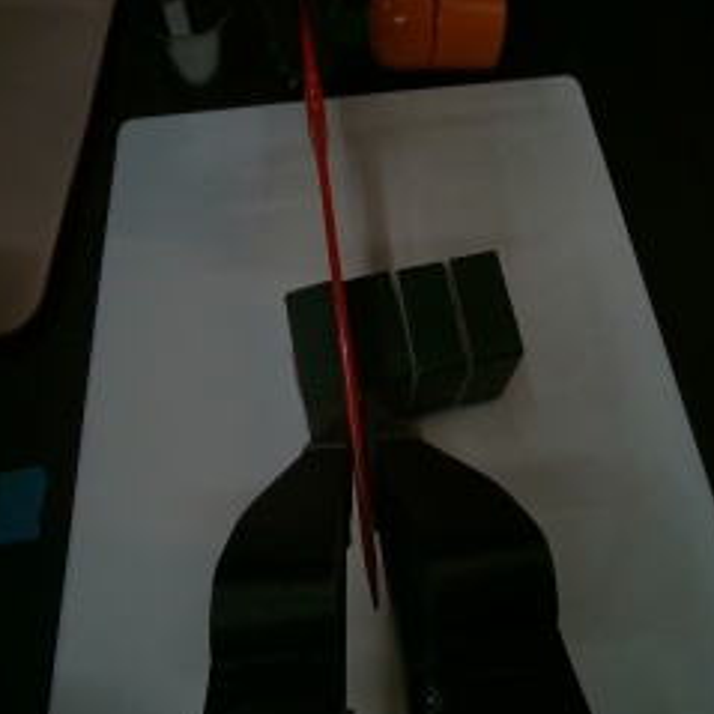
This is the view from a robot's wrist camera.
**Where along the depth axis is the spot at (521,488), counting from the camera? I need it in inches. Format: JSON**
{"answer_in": 8}

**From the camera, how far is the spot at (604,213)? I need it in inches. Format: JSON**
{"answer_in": 10}

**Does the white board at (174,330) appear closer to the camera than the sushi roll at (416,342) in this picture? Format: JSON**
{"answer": false}

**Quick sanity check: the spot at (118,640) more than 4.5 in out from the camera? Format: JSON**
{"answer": true}

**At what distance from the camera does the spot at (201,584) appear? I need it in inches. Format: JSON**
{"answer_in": 8}

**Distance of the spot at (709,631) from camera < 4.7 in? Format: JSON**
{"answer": false}

